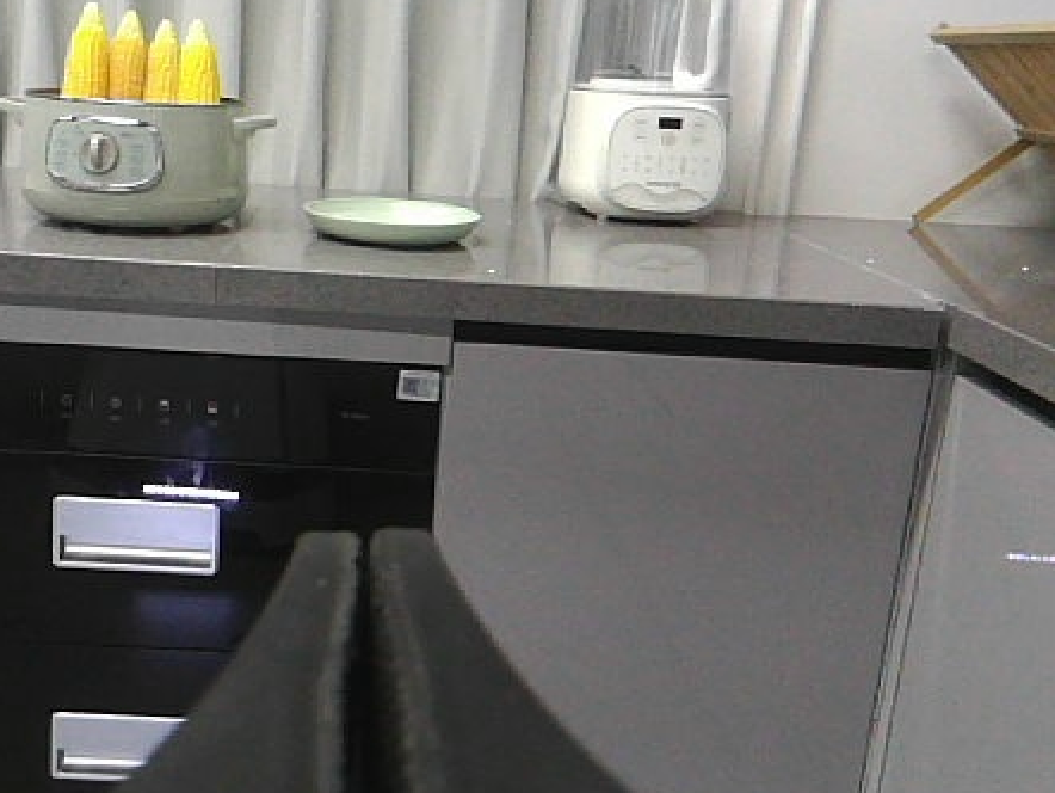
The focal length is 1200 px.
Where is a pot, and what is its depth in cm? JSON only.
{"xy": [108, 163], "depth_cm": 119.0}
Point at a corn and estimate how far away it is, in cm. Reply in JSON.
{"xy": [196, 60], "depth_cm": 133.4}
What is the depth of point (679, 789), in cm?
126.2
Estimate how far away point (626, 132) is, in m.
1.500
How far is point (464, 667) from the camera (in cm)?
9.1
